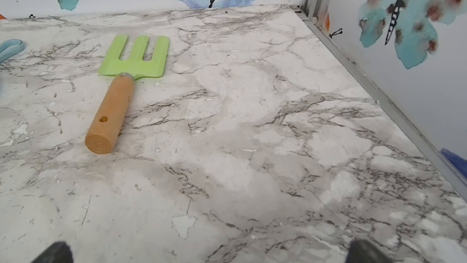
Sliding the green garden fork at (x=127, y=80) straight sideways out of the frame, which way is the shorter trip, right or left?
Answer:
left
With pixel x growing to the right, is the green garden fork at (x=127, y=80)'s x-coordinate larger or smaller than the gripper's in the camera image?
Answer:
smaller
